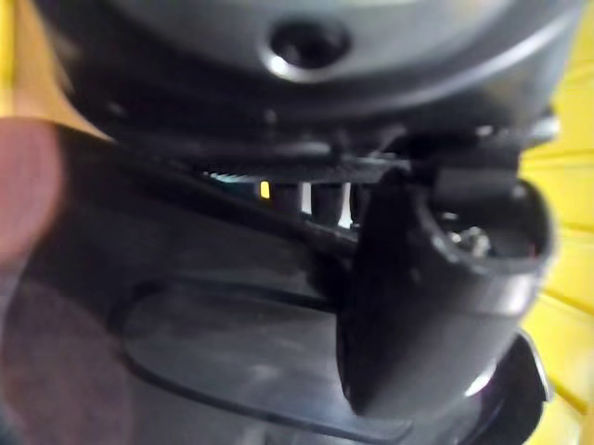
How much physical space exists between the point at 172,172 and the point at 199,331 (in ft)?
0.17

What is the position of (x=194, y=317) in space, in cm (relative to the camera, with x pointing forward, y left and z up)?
(9.0, 3.7, -2.6)

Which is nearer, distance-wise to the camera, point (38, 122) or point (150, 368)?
point (38, 122)

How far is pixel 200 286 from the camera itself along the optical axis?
0.08 m

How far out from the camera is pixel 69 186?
63mm

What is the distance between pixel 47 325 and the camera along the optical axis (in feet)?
0.24

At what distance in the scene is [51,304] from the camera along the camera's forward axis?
7.3cm

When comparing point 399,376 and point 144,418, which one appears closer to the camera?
point 399,376

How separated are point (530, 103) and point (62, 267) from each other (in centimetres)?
10.8

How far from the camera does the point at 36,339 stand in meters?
0.07

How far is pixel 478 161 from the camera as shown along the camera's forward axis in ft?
0.14

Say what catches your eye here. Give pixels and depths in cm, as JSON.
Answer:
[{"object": "housing", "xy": [186, 324], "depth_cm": 9.1}]

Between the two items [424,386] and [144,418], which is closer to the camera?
[424,386]

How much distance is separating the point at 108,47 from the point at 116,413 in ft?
0.36

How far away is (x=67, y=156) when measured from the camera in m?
0.06

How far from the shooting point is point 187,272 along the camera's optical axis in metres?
0.08

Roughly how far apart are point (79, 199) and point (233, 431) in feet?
0.29

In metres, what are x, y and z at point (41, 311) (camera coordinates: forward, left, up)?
(0.071, 0.069, -0.019)
